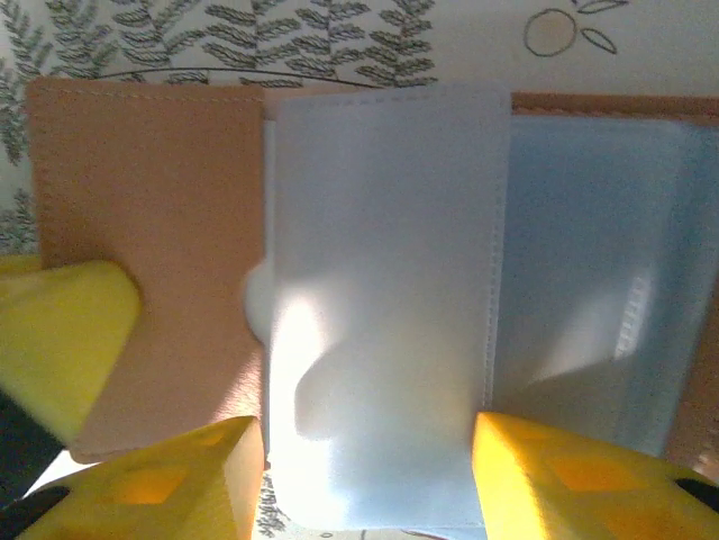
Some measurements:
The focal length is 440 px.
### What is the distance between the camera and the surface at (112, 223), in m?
0.109 meters

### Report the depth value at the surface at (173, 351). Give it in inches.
4.6 inches

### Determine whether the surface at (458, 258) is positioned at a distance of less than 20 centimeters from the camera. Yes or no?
yes

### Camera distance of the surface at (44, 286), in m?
0.096 meters

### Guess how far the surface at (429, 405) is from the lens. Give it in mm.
95 millimeters

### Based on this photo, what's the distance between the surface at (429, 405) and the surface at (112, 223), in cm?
8.9 centimeters

